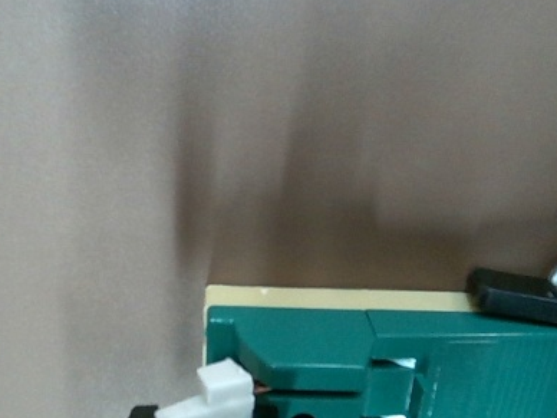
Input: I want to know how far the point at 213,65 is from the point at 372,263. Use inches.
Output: 3.3 inches
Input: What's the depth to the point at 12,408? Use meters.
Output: 0.196 meters
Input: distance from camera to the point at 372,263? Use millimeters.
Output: 193 millimeters
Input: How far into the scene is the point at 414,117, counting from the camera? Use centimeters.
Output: 18.0 centimeters
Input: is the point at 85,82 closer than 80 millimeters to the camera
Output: no
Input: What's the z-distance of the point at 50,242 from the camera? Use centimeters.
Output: 18.0 centimeters
